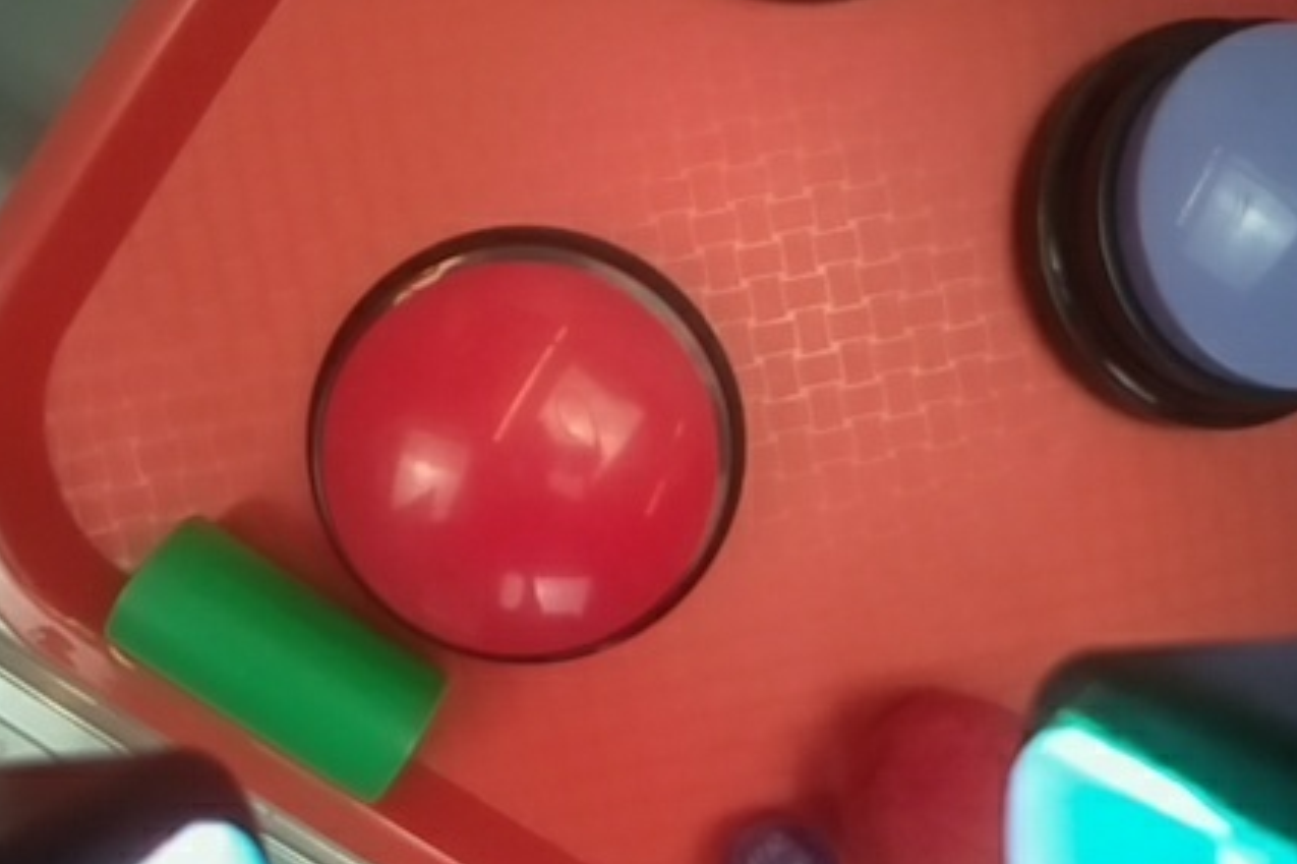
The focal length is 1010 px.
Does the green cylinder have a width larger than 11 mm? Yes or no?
Yes
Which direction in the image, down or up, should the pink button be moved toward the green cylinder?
Down
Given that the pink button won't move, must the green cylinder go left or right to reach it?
Right
